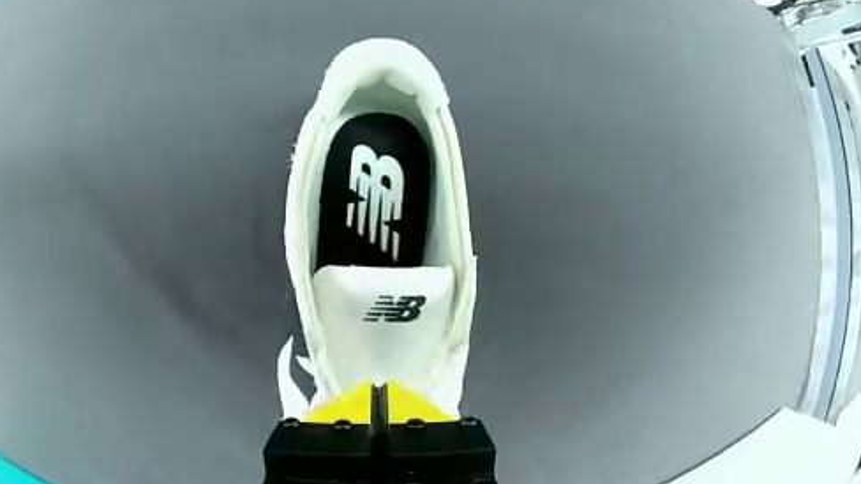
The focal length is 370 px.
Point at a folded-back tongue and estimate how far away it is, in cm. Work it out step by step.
Pixel: (381, 315)
Edge pixels: (321, 329), (447, 329)
Size in pixels = 447 - 321 = 126 px
Physical size ≈ 4.6 cm
Depth = focal length × physical size / size in pixels = 370 × 4.6 / 126 = 13.5 cm
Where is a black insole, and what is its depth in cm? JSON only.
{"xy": [374, 209], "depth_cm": 19.9}
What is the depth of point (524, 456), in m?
0.240
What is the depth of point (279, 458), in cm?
6.3
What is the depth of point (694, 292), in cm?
25.0
